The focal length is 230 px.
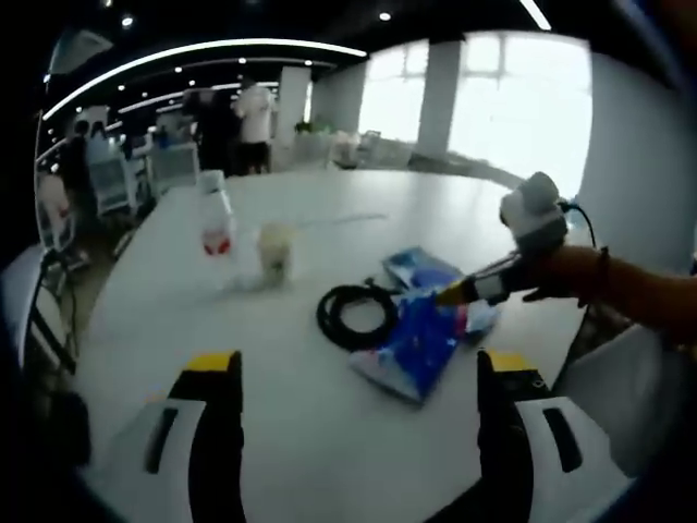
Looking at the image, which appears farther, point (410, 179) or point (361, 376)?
point (410, 179)

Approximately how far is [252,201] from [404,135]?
321.5 cm

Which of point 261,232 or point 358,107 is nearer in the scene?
point 261,232

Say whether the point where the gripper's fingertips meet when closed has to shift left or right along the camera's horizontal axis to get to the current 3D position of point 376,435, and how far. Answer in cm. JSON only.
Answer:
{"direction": "right", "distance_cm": 2.0}

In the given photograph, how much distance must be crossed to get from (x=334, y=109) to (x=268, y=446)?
5784 millimetres

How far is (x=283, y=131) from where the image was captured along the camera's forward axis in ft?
15.311

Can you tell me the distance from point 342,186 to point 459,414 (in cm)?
82.6

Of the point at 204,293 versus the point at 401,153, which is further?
the point at 401,153

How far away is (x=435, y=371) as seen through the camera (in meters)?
0.215

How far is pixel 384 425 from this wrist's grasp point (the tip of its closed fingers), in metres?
0.128

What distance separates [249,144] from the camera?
6.825 ft

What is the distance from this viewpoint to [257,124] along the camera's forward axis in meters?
1.964

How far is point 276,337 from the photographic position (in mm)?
257

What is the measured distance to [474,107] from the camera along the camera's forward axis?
202.9cm

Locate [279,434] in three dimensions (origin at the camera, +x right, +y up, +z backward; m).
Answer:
(-0.072, -0.163, -0.157)

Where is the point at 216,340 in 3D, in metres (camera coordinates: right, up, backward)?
(-0.176, -0.104, -0.234)

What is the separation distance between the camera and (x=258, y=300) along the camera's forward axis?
1.007 feet

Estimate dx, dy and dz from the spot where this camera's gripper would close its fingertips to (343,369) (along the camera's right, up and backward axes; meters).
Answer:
(-0.013, -0.074, -0.108)

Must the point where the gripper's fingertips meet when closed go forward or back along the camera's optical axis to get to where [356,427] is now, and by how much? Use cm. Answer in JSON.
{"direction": "forward", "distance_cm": 5.0}

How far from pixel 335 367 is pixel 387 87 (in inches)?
168.81

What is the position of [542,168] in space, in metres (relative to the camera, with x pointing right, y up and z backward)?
(1.759, 0.835, -1.556)

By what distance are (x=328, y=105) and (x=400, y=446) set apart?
614.3 centimetres

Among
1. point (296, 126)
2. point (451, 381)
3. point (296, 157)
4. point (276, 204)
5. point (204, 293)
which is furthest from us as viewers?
point (296, 126)

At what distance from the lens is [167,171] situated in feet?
4.870

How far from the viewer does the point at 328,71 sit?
4531mm

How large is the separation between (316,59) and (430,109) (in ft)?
10.622

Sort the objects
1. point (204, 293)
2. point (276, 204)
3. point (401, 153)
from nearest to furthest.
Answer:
point (204, 293), point (276, 204), point (401, 153)
